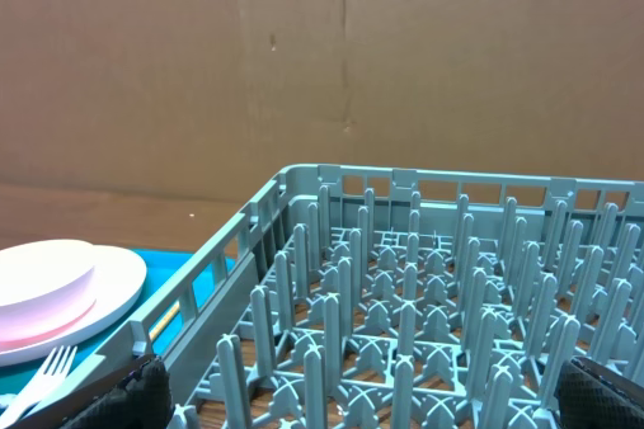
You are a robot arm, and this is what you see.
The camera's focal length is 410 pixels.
How far in front of the end effector tip, along its axis, is the fork located at column 57, row 356?
(A) 37.1 cm (B) 18.5 cm
B

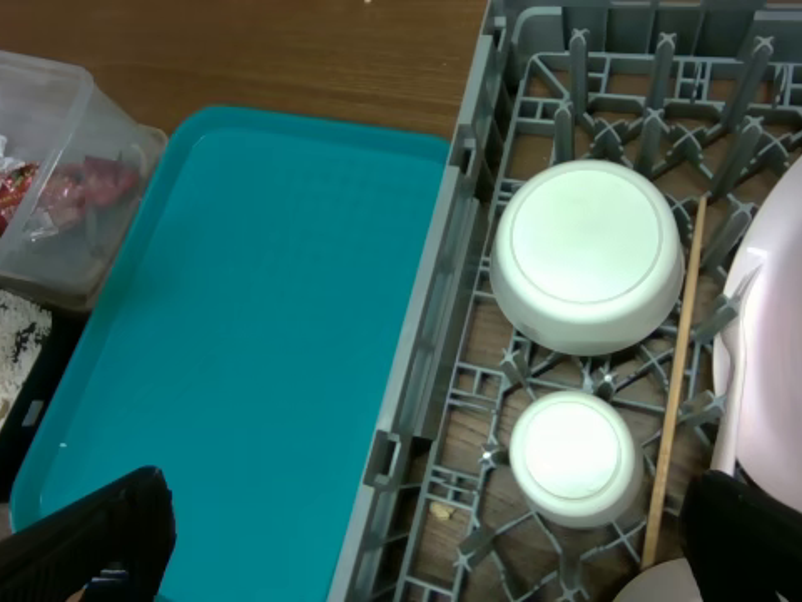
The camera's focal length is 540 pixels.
How far in front of the end effector tip, along its axis, is the teal plastic tray located at column 223, row 387?
(A) 29.7 cm (B) 43.1 cm
A

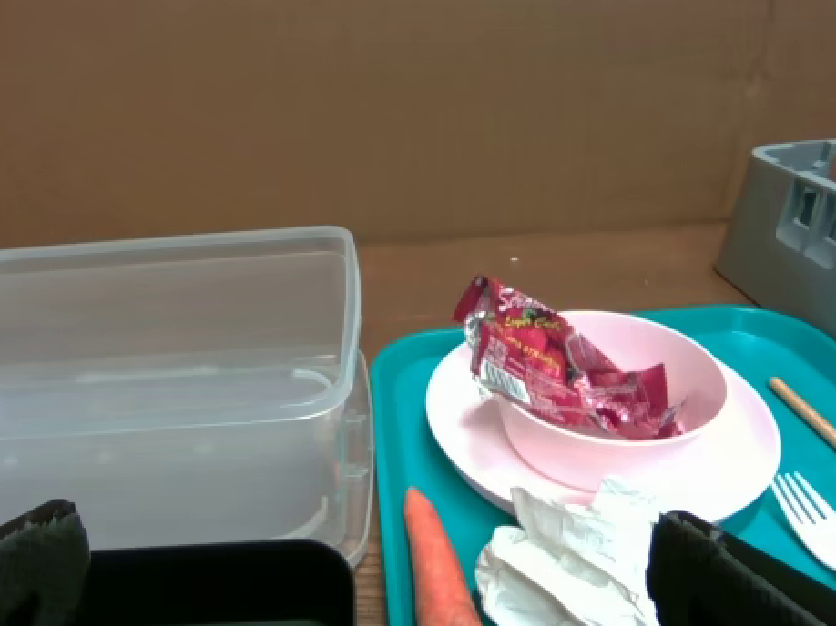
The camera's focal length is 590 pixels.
How far in front of the end effector tip, along its axis, is the pink round plate located at column 709, row 483?
(A) 15.1 cm (B) 22.2 cm (C) 32.5 cm
A

